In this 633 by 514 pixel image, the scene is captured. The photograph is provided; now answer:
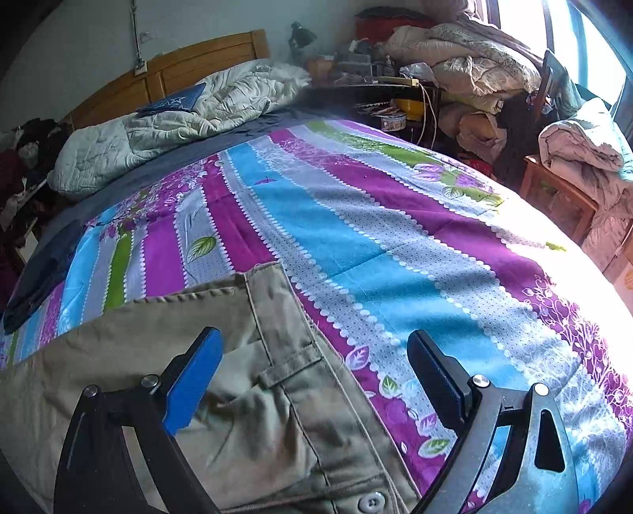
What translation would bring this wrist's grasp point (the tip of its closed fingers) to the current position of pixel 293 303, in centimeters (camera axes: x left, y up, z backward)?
(1.7, 0.6, -5.9)

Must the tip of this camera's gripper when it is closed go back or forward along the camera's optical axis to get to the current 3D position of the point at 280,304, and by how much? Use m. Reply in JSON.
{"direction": "forward", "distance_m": 0.060}

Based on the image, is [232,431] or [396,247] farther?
[396,247]

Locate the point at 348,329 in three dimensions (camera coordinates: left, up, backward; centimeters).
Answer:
(-2.7, -5.3, -18.8)

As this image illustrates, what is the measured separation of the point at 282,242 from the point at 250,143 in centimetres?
48.6

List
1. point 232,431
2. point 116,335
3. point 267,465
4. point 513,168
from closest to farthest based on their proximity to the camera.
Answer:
1. point 267,465
2. point 232,431
3. point 116,335
4. point 513,168

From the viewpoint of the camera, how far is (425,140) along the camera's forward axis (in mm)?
1105

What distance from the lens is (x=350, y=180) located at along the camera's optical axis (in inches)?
13.78

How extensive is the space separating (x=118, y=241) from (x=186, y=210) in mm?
165

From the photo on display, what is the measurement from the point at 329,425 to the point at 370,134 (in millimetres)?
612

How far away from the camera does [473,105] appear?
81.8 centimetres

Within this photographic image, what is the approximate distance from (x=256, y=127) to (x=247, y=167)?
420 millimetres

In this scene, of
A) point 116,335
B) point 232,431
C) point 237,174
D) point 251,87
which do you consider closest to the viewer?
point 232,431

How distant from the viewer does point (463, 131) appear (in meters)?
0.941

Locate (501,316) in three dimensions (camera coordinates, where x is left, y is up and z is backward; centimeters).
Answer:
(-16.2, -4.6, -16.1)

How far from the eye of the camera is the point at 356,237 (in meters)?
0.261

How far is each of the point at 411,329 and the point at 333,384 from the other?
0.250 ft

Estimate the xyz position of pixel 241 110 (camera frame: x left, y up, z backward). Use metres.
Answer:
(0.312, 0.659, -0.859)

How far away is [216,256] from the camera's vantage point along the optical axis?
0.282m

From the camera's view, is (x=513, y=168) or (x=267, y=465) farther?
(x=513, y=168)

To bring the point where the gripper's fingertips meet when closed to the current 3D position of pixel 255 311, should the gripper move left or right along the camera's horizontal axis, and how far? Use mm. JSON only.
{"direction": "left", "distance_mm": 49}

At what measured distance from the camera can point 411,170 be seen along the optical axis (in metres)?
0.348

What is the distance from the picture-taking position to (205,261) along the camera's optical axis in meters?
0.278

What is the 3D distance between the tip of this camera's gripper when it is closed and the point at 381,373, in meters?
0.070

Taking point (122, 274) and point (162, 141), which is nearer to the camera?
point (122, 274)

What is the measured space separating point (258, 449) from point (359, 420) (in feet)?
0.237

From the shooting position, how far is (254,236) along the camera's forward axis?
0.297m
